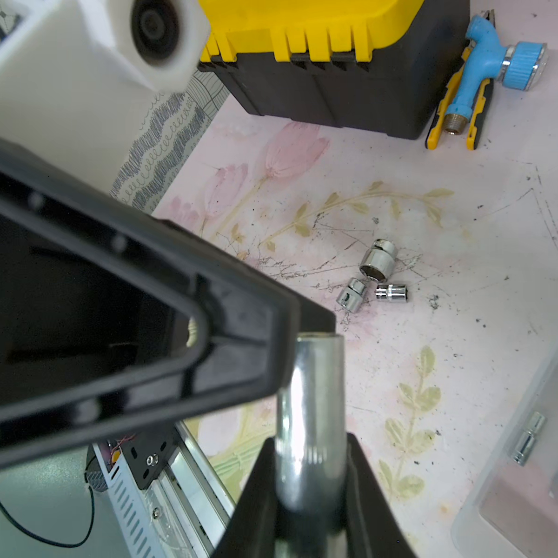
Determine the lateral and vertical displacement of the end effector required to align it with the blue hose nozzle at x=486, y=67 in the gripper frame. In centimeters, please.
18.2 centimetres to the right; 12.1 centimetres up.
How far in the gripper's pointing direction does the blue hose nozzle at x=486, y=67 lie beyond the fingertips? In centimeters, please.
31.2 centimetres.
